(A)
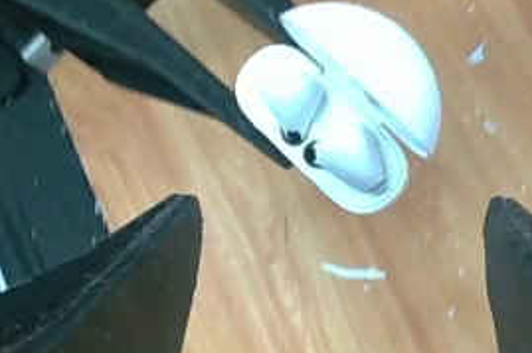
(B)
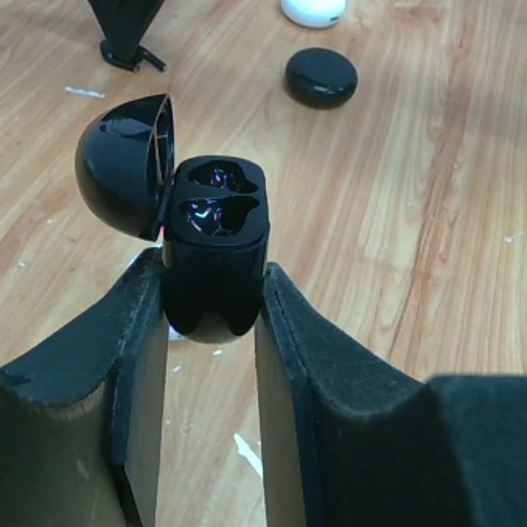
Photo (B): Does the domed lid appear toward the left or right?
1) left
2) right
1
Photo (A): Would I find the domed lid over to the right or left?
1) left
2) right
2
